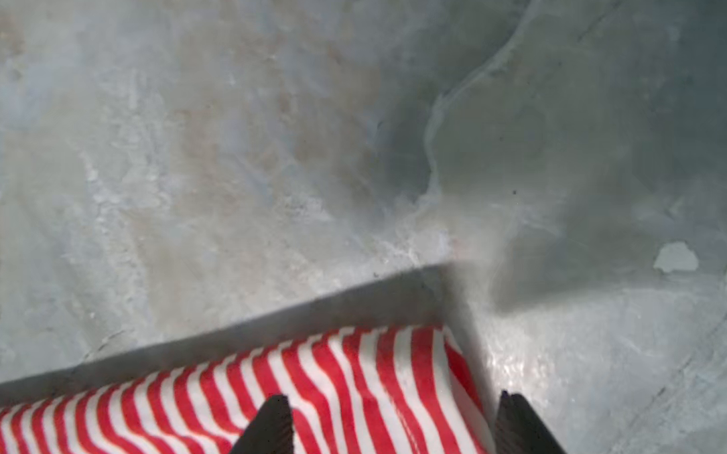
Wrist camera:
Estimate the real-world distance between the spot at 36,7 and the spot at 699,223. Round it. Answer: 16 cm
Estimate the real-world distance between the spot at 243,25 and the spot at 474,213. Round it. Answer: 7 cm
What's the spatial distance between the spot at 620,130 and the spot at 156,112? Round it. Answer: 11 cm
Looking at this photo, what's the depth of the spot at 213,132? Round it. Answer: 11 cm
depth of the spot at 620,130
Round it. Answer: 9 cm
